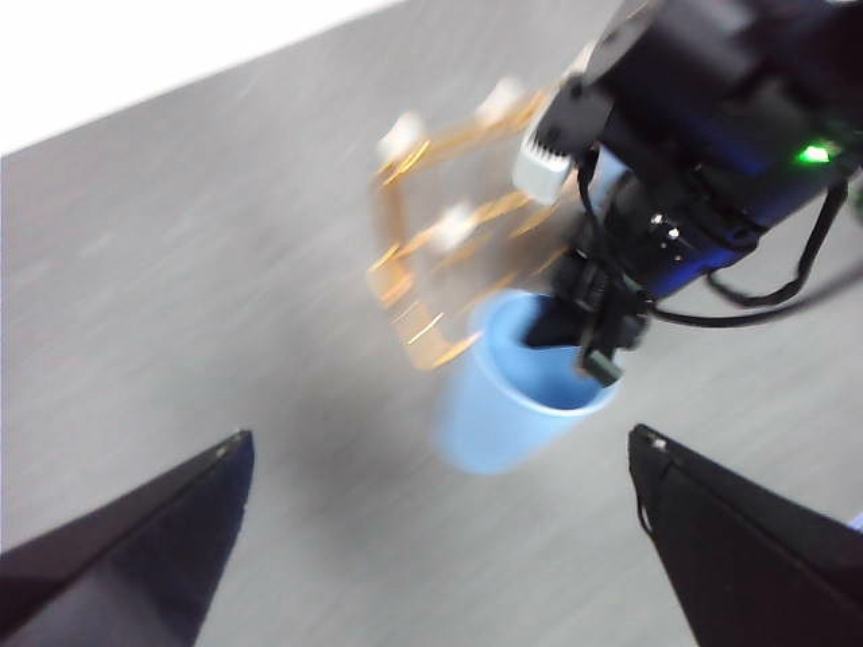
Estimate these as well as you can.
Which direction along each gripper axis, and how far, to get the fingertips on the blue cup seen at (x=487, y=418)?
right by 3.1 cm / down by 13.0 cm / forward by 24.4 cm
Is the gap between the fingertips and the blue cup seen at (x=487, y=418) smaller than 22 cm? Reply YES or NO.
NO
